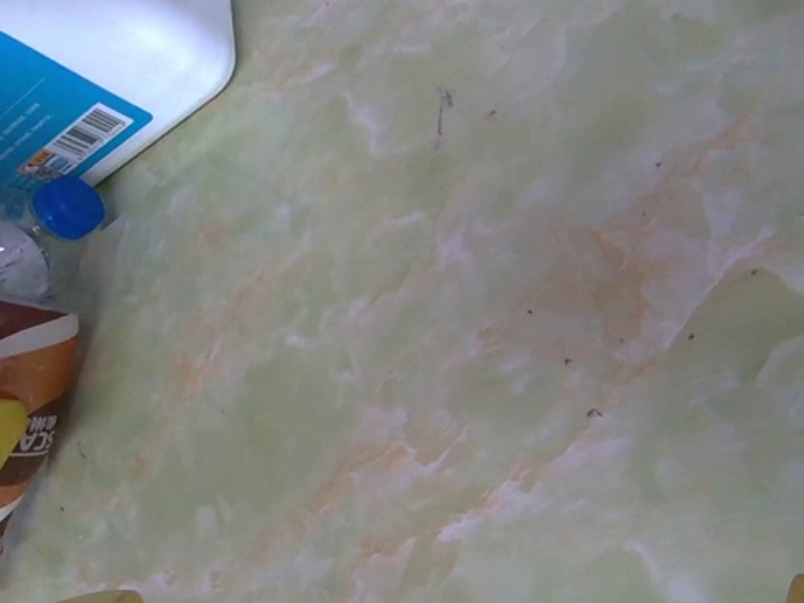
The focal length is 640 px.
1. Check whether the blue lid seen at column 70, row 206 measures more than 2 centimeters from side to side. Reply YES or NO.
YES
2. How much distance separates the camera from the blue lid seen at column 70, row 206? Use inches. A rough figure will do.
about 13 inches
